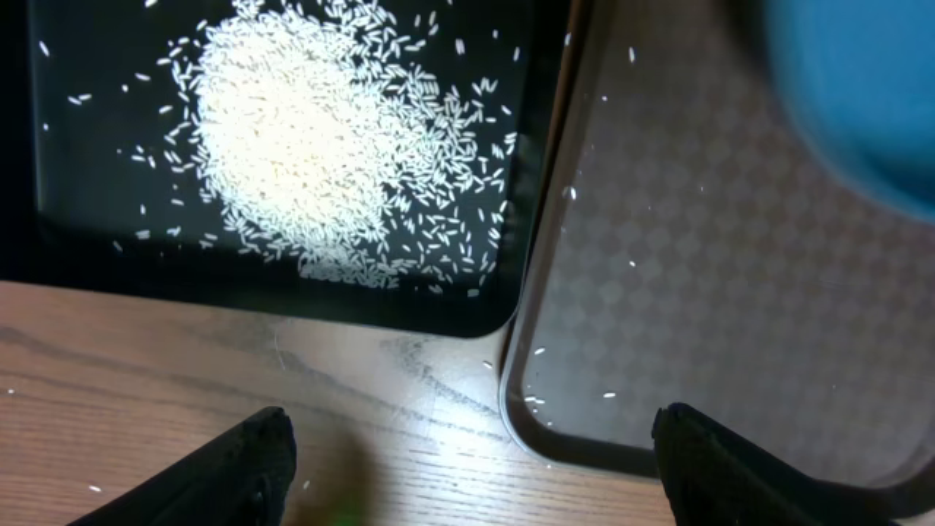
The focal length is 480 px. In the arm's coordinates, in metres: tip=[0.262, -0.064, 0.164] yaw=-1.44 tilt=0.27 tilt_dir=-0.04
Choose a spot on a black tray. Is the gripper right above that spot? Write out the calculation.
Black tray: pixel (105, 35)
Where the gripper would land: (453, 267)
Offset right in the image ≈ -0.173 m
Offset up in the image ≈ 0.117 m
Image right, in the arm's axes = (cos(yaw), sin(yaw)) = (cos(-1.44), sin(-1.44)) = (0.130, -0.991)
Image up, in the arm's axes = (-sin(yaw), cos(yaw)) = (0.991, 0.130)
Move = offset right × image right + offset up × image up = -0.173 × (0.130, -0.991) + 0.117 × (0.991, 0.130) = (0.093, 0.187) m
Target = tip + move = (0.262, -0.064) + (0.093, 0.187) = (0.355, 0.123) m
Distance to move = √(0.093² + 0.187²) = 0.209 m
Lined up (within 0.02 m)? 0.209 ≥ 0.02, so no
